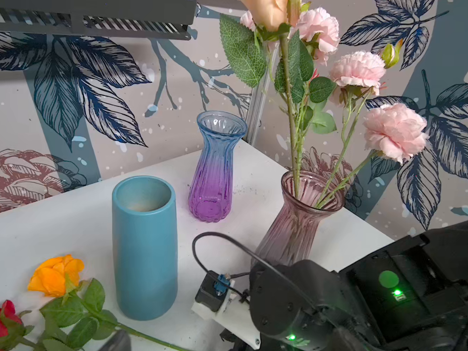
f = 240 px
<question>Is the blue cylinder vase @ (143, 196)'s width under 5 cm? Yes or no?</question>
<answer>no</answer>
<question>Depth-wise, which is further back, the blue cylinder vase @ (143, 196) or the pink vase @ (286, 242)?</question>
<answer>pink vase</answer>
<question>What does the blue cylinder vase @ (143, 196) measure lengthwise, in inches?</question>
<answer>8.6</answer>
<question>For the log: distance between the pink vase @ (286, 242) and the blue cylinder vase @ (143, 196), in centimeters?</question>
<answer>23.3</answer>
